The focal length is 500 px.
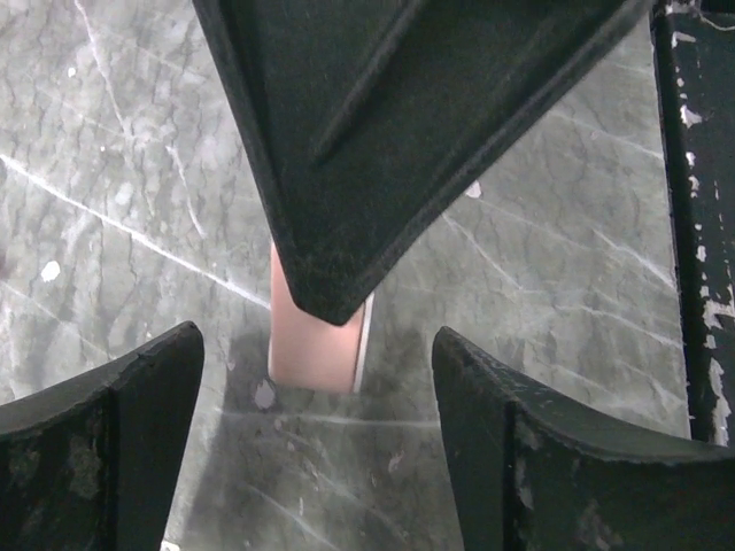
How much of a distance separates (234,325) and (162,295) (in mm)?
30

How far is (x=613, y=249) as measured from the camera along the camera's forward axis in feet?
0.592

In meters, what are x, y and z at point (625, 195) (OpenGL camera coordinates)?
(0.095, 0.030, -0.189)

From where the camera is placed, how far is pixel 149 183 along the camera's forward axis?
19.1cm

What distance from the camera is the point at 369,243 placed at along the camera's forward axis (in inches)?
3.71

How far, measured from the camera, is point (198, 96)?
0.680 feet

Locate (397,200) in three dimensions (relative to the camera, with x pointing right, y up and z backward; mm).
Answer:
(5, 13, -89)

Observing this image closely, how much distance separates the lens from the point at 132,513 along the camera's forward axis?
3.66 inches

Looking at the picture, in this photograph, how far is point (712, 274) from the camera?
0.579ft

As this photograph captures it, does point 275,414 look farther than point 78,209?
No

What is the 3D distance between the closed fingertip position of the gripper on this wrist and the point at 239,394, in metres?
0.036

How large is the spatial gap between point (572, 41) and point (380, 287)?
0.375 feet

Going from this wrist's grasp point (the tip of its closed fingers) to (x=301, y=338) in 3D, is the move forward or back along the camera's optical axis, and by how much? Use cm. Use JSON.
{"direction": "back", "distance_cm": 2.4}

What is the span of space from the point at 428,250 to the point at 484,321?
32mm

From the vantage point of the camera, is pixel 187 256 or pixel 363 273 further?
pixel 187 256

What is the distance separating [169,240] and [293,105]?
0.389 ft

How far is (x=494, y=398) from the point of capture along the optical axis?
0.305 feet

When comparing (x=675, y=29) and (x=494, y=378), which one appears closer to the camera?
(x=494, y=378)

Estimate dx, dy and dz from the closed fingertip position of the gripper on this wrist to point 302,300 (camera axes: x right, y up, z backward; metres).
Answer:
(0.002, 0.013, 0.046)

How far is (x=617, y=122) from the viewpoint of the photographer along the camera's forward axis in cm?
20.1

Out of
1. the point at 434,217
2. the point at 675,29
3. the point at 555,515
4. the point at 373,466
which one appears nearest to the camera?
the point at 555,515

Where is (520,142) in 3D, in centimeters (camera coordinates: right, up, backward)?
(6.0, 5.2, -19.8)

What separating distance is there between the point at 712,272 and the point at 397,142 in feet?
0.487

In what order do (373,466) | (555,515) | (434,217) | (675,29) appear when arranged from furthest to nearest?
(675,29)
(373,466)
(434,217)
(555,515)

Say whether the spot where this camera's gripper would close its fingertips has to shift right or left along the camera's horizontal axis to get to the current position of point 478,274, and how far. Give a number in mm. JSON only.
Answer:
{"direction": "right", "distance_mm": 54}

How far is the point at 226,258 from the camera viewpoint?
0.587 ft

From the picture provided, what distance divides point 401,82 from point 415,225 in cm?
2.5
